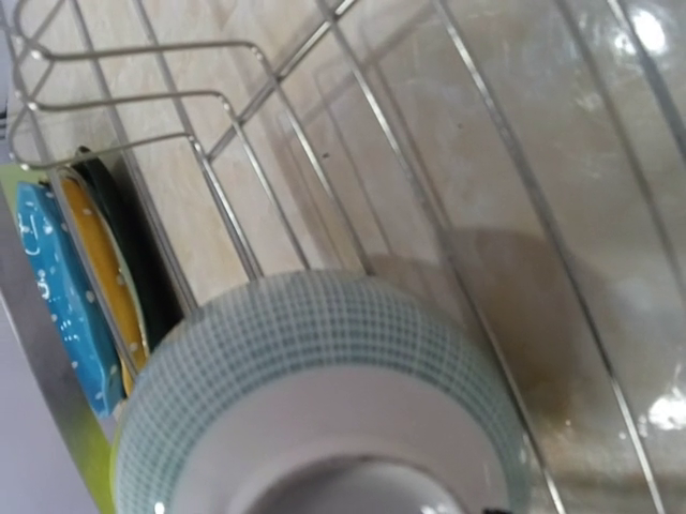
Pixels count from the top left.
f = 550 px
How far off is the spot at column 277, row 361 from whoever took this picture? Answer in a sentence.
Its depth is about 0.106 metres.

How far off is the spot at column 387, row 271 from whoever took this picture? Answer in a sentence.
Its depth is about 0.190 metres.

How far off is the spot at column 483, row 140 from whoever took this picture? Answer in a sentence.
Its depth is about 0.141 metres.

How far off is the spot at column 121, row 469 from whoever took this picture? Answer in a sentence.
Its depth is about 0.110 metres.

How far off is the spot at column 553, row 36 from whoever took this picture? Answer in a sentence.
Its depth is about 0.115 metres.

How far off is the spot at column 62, row 353 from whoever took this picture? Answer in a sentence.
Its depth is about 0.177 metres.

Please estimate how far the spot at column 62, row 353 lies from the spot at column 247, row 51. Tell me briefly.
Roughly 0.134 metres.

